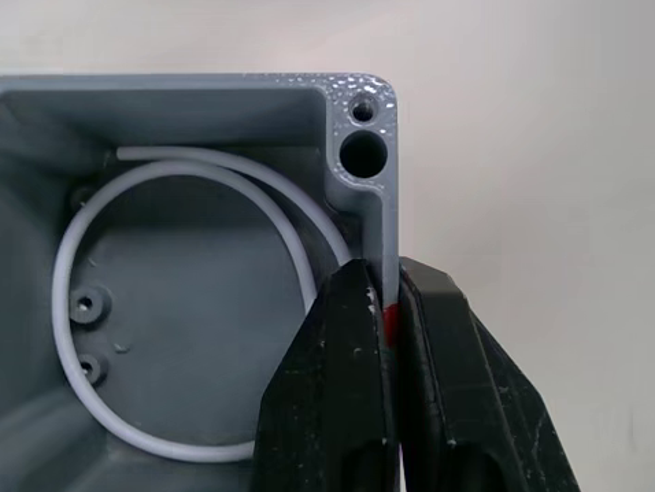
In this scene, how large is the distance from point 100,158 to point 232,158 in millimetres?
28

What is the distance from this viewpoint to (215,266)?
114mm

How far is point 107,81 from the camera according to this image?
8.0 centimetres

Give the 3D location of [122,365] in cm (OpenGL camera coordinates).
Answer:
(-4.3, -2.5, -11.5)

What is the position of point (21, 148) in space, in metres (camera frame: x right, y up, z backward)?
(-0.053, 0.017, -0.091)

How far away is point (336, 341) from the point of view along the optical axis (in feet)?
0.229

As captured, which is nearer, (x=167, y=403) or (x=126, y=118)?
(x=126, y=118)

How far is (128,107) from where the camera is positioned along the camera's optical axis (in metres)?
0.088

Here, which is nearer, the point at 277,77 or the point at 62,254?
the point at 277,77

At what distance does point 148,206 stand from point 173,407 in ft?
0.142

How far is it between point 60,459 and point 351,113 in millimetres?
82

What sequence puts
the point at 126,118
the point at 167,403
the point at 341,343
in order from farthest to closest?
the point at 167,403
the point at 126,118
the point at 341,343

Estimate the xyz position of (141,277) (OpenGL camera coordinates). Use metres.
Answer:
(-0.039, -0.007, -0.114)

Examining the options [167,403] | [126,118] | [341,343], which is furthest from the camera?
[167,403]

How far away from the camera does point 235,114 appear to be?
0.306 ft

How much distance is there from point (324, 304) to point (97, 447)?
6.6 cm

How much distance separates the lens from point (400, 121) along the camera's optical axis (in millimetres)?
132

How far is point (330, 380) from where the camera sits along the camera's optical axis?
6.4 centimetres

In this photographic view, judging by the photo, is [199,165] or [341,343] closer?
[341,343]

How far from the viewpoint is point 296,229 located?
11.3 cm

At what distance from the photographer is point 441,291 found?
0.255ft
